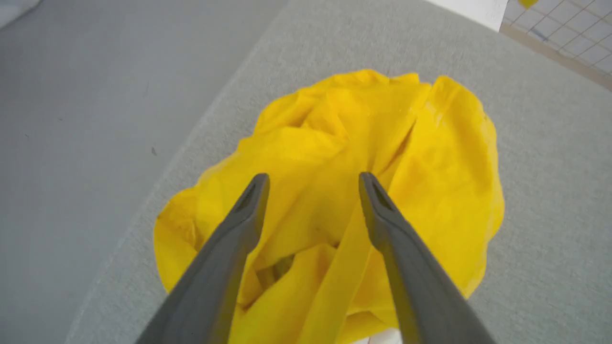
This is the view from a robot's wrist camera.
**Give me the depth of the point at (470, 263). Answer in a sentence.**
The camera is 0.12 meters from the point at (470, 263).

**Give me the depth of the garment at (420, 143). Answer in a sentence.**
The camera is 0.15 meters from the garment at (420, 143).

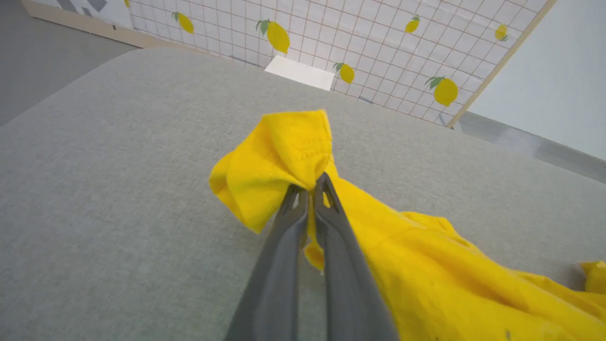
**Give me the depth of the point at (531, 176). Answer in a sentence.**
The camera is 0.30 meters from the point at (531, 176).

**Give me the depth of the point at (461, 173). Answer in a sentence.**
The camera is 0.27 meters from the point at (461, 173).

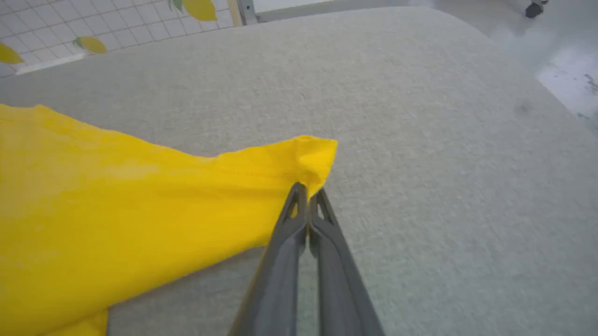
**Give me the depth of the garment at (117, 210). Answer in a sentence.**
The camera is 0.12 meters from the garment at (117, 210).

**Give me the depth of the point at (417, 184). Answer in a sentence.**
The camera is 0.15 meters from the point at (417, 184).

